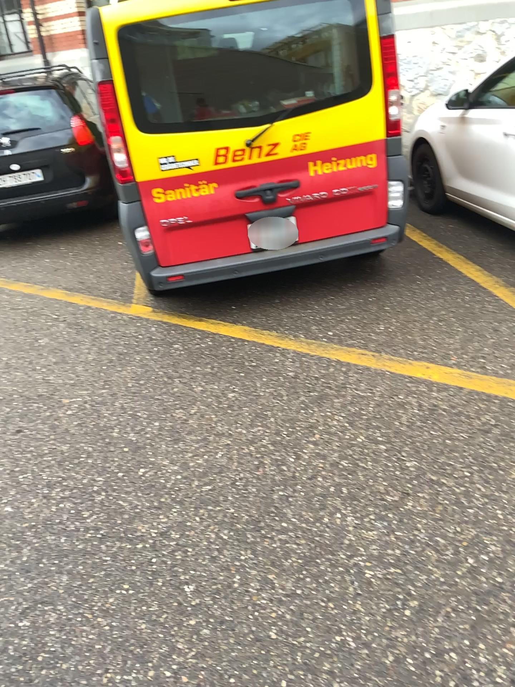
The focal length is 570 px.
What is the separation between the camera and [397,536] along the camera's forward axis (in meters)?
1.92

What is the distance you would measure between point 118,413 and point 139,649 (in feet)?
4.36

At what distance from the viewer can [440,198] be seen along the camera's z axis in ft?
16.2

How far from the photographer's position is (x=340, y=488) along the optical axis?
7.11 feet

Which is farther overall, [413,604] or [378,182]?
[378,182]

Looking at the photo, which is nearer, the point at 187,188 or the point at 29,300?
the point at 187,188

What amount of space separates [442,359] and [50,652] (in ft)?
6.94

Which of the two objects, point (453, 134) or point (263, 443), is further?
point (453, 134)

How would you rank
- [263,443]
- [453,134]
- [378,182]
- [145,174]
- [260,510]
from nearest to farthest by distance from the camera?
[260,510] < [263,443] < [145,174] < [378,182] < [453,134]

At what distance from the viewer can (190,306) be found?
3.94 m

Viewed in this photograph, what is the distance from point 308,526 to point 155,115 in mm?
2434

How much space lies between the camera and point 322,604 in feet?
5.69

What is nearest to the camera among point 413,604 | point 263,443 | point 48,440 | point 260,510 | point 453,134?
point 413,604

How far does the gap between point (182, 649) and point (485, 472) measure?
123 cm

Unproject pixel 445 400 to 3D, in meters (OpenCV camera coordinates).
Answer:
(0.85, 0.29, 2.56)

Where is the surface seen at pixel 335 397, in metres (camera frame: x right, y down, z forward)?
(0.38, 0.29, 2.72)

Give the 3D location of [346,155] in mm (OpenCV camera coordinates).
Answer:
(550, -1106, 3496)

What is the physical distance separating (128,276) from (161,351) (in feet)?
4.46

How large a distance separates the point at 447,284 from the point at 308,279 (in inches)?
38.1

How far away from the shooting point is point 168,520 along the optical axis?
214cm

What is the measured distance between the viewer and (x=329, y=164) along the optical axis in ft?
11.5

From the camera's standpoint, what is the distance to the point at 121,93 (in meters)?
3.22

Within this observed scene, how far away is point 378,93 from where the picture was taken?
132 inches
